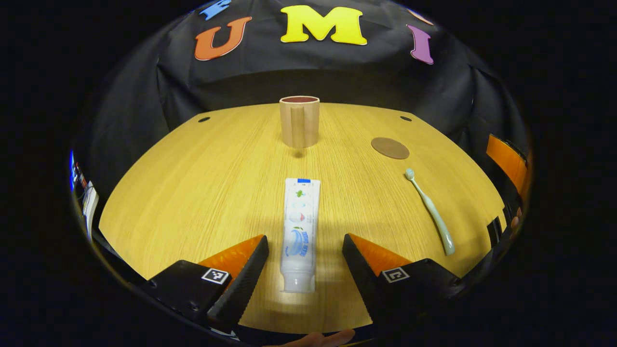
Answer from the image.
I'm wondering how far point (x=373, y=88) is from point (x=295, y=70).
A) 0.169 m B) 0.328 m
B
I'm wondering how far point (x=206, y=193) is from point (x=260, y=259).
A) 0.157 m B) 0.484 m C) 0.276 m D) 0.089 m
A
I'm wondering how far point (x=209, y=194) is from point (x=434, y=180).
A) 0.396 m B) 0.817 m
A
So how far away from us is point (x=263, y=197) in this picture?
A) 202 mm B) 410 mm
A
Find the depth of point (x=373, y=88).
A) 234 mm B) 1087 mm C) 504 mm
C
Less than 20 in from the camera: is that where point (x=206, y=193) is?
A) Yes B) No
A
